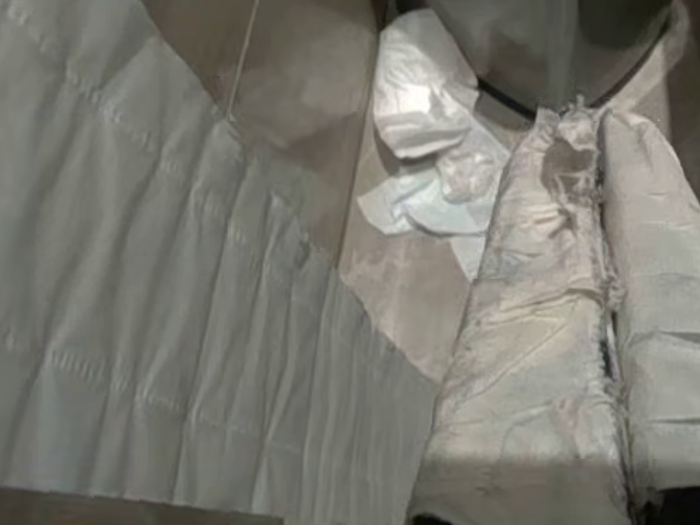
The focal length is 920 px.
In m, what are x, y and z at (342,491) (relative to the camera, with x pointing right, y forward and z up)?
(-0.001, 0.422, -0.101)

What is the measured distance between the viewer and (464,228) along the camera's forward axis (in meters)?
0.77

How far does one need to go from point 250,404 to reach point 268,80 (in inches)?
12.43

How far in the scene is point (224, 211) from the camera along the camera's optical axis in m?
0.27

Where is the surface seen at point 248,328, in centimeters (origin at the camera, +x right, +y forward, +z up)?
(-3.0, 29.7, -2.0)

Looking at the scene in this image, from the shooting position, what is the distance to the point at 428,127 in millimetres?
761

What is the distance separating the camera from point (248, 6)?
1.742 feet

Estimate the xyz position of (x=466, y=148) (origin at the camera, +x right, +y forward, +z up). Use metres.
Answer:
(0.101, 0.767, 0.097)

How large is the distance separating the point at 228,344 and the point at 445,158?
1.685 feet

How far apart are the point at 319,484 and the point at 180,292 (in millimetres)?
160

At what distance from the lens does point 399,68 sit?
0.81 metres

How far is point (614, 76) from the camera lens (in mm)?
764

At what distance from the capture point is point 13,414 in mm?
182

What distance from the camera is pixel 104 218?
20.6 centimetres

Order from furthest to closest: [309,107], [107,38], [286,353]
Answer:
[309,107], [286,353], [107,38]

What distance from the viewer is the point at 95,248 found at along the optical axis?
20.3 centimetres

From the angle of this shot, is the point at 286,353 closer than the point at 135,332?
No

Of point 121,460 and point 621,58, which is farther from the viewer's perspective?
point 621,58

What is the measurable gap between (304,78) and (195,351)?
411 mm

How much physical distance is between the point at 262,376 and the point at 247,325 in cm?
2.5

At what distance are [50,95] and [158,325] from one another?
73 millimetres

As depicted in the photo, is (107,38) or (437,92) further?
(437,92)

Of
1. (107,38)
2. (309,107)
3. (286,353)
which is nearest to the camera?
(107,38)
